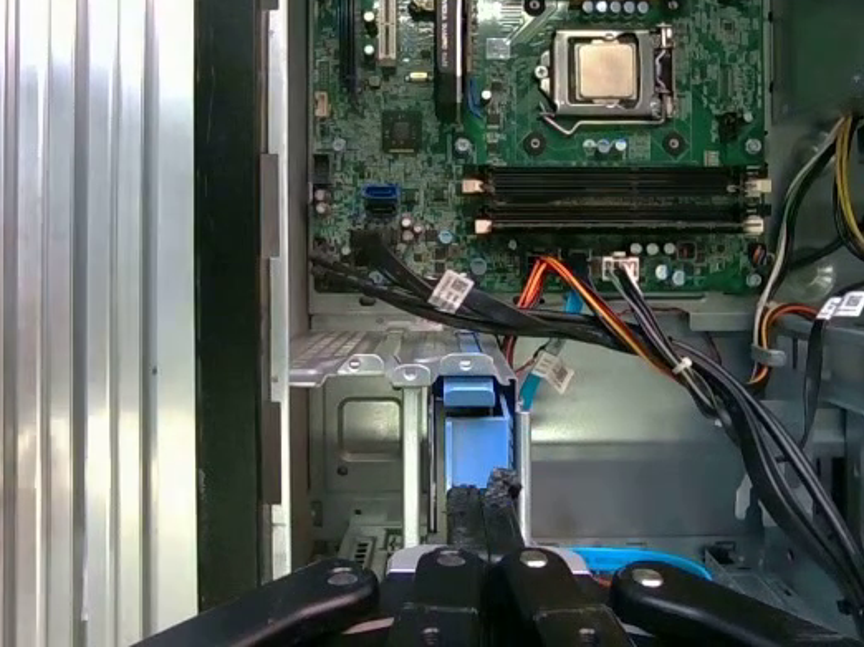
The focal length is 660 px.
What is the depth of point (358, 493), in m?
0.36
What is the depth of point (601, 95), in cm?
34.6
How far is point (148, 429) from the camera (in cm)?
37.0
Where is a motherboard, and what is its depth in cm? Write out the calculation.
Position in the image: (537, 22)
Edge pixels: (313, 74), (765, 74)
Size in the image = 765 - 313 = 452 px
Real size: about 24.3 cm
Depth = focal length * real size / size in the image = 660 * 24.3 / 452 = 35.5 cm
